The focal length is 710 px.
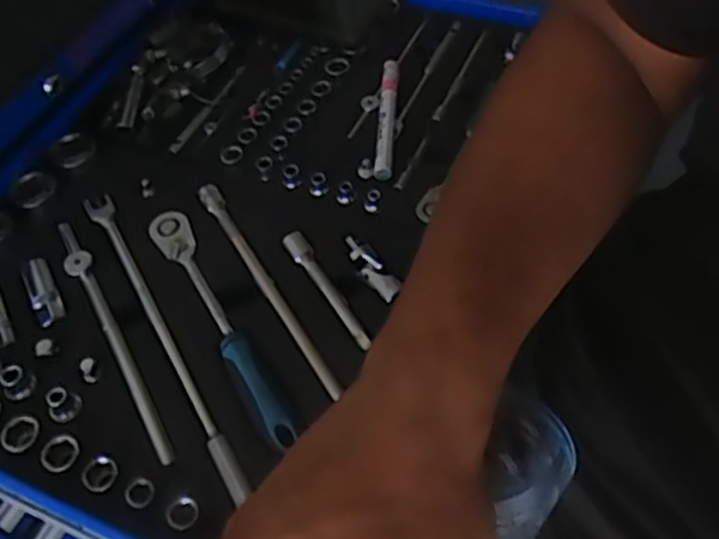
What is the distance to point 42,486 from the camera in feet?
1.463

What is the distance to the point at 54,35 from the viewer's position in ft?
3.381

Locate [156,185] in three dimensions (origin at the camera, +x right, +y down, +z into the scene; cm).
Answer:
(-17.5, -7.3, 61.6)

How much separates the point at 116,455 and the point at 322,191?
0.859 feet

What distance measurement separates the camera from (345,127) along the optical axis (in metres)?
0.637

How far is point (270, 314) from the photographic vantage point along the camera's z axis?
0.535m

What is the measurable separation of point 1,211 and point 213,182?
176 millimetres

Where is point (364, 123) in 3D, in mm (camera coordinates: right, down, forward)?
(5, -130, 639)

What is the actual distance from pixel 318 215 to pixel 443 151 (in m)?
0.124

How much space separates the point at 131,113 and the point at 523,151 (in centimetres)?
46.7

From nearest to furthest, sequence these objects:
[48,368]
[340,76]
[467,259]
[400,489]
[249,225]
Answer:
[400,489] → [467,259] → [48,368] → [249,225] → [340,76]

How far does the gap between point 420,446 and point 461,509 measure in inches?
0.98

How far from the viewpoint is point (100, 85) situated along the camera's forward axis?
668mm

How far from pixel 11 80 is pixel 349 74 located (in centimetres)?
66.8

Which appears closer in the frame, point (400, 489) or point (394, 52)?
point (400, 489)

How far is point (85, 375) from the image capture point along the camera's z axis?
0.508m

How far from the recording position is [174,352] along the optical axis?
1.701ft

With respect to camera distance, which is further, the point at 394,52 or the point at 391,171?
the point at 394,52

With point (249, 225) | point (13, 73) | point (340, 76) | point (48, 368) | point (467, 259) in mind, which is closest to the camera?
point (467, 259)

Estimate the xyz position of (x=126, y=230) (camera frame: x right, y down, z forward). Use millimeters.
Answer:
(-194, -32, 595)

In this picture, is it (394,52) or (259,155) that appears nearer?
(259,155)

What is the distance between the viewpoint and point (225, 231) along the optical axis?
580 millimetres

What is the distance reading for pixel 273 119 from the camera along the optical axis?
64.3cm
